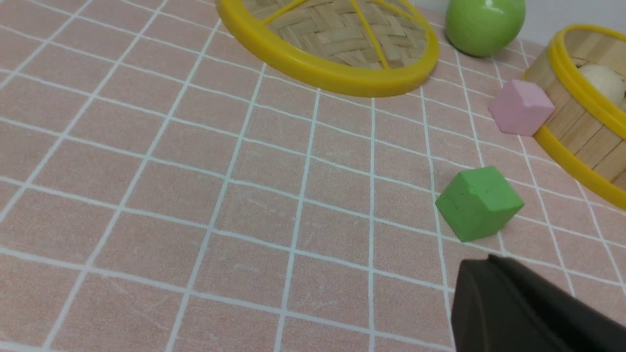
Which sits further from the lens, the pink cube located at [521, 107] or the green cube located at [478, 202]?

The pink cube lies farther out.

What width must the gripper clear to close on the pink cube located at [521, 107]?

roughly 0.048 meters

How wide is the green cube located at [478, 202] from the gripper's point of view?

My estimate is 0.047 meters.

